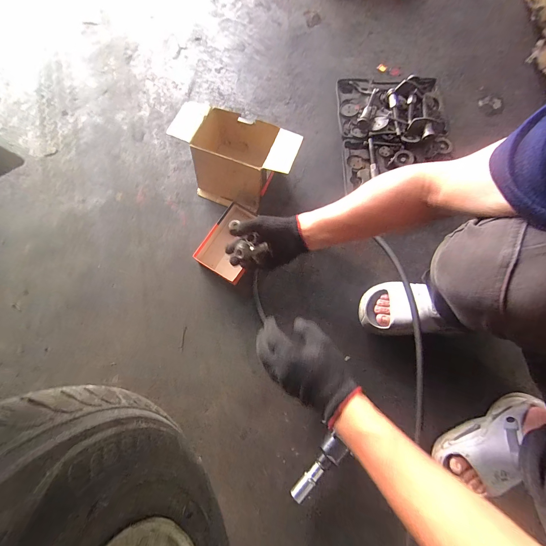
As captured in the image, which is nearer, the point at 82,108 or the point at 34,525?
the point at 34,525

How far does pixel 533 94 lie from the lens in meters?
0.83

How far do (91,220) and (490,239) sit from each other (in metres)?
0.85

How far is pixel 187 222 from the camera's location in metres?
0.72

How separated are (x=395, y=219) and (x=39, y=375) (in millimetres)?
859

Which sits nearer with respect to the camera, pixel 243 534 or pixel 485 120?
pixel 243 534

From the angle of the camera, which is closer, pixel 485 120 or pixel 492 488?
pixel 492 488

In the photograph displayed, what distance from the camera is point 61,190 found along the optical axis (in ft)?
2.49

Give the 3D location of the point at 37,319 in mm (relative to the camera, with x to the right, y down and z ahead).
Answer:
(-598, 117, 670)

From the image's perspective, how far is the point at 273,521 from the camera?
56.4 centimetres

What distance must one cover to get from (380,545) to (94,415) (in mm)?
690

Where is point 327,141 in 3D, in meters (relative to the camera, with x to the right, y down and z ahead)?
(0.162, -0.390, 0.781)

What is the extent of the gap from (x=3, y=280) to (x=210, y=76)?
0.85 metres

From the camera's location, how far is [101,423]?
0.714 ft

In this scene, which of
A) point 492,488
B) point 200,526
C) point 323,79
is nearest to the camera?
point 200,526

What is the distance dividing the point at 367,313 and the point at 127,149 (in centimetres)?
83.6

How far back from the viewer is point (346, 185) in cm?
72.6

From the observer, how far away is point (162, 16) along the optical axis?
102.4cm

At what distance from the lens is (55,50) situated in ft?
3.00

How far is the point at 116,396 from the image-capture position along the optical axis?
26.7 centimetres

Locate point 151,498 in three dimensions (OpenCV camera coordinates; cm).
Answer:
(-11.9, 22.0, 25.8)

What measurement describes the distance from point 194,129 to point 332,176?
38.0cm

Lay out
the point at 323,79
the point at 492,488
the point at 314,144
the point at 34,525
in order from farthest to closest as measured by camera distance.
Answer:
1. the point at 323,79
2. the point at 314,144
3. the point at 492,488
4. the point at 34,525
